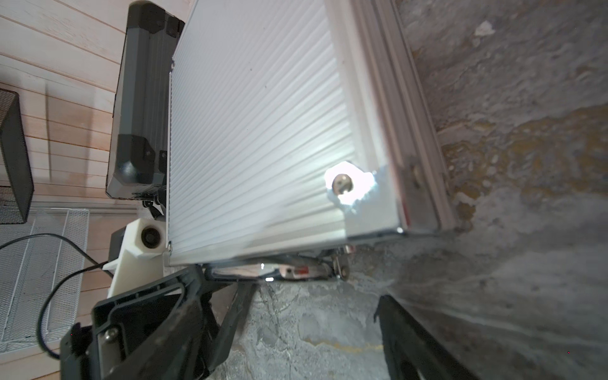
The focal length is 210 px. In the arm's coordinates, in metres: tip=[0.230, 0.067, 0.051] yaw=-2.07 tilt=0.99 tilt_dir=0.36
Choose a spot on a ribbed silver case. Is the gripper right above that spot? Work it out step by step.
Ribbed silver case: at (296, 104)
Spot straight below the gripper: (352, 287)
Error right in the image ≈ 0.017 m (measured in the arm's xy plane; from this camera angle, the point appears left of the landing spot)
Error up in the image ≈ 0.078 m
Image right, in the arm's axes = (cos(yaw), sin(yaw)) = (cos(-2.07), sin(-2.07)) = (-0.479, -0.878)
Image up, in the arm's axes = (-sin(yaw), cos(yaw)) = (0.878, -0.479)
Move = error right × image right + error up × image up = 0.017 × (-0.479, -0.878) + 0.078 × (0.878, -0.479) = (0.060, -0.052) m
Target = tip + move = (0.230, 0.067) + (0.060, -0.052) = (0.290, 0.015) m
Distance to move = √(0.060² + (-0.052)²) = 0.079 m
Lined up (within 0.02 m)? 0.079 ≥ 0.02, so no
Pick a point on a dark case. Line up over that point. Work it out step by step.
Dark case: at (136, 178)
Spot straight below the gripper: (352, 287)
Error right in the image ≈ -0.223 m
Error up in the image ≈ 0.075 m
Image right, in the arm's axes = (cos(yaw), sin(yaw)) = (cos(-2.07), sin(-2.07)) = (-0.479, -0.878)
Image up, in the arm's axes = (-sin(yaw), cos(yaw)) = (0.878, -0.479)
Move = error right × image right + error up × image up = -0.223 × (-0.479, -0.878) + 0.075 × (0.878, -0.479) = (0.173, 0.160) m
Target = tip + move = (0.230, 0.067) + (0.173, 0.160) = (0.403, 0.227) m
Distance to move = √(0.173² + 0.160²) = 0.236 m
Lined up before the move (within 0.02 m)? 0.236 ≥ 0.02, so no
